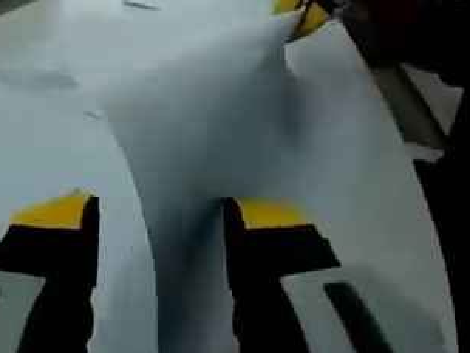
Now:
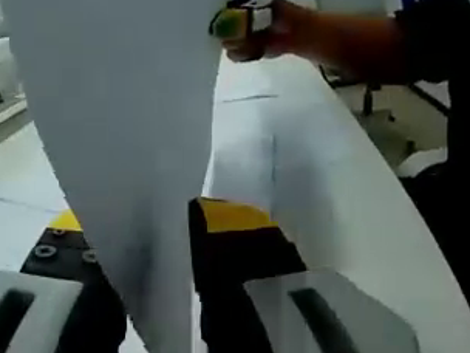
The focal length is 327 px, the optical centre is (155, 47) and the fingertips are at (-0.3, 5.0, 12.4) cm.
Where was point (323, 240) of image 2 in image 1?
[336, 210]
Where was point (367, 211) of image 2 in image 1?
[380, 188]
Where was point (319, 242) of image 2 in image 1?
[332, 211]
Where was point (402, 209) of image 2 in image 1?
[410, 190]
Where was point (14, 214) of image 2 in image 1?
[11, 95]
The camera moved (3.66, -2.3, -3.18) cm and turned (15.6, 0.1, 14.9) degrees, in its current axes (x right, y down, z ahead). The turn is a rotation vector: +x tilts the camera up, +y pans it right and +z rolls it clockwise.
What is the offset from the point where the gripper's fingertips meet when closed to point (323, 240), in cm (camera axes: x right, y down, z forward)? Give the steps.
In image 1: (336, 210)
Lens distortion: too large to triangulate
Depth by eye ≈ 18.7 cm
Right of the camera ≈ 12.6 cm
Down from the camera ≈ 14.4 cm
From the fingertips = (right, down, depth) - fingertips = (12.6, 14.4, 18.7) - (-0.3, 5.0, 12.4) = (12.9, 9.4, 6.3) cm
Would closing now pinch that exact spot? no
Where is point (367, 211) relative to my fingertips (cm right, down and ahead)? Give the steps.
In image 1: (380, 188)
Lens distortion: too large to triangulate
Depth by eye ≈ 19.9 cm
Right of the camera ≈ 17.3 cm
Down from the camera ≈ 13.4 cm
From the fingertips = (right, down, depth) - fingertips = (17.3, 13.4, 19.9) - (-0.3, 5.0, 12.4) = (17.6, 8.4, 7.5) cm
Would closing now pinch that exact spot? no
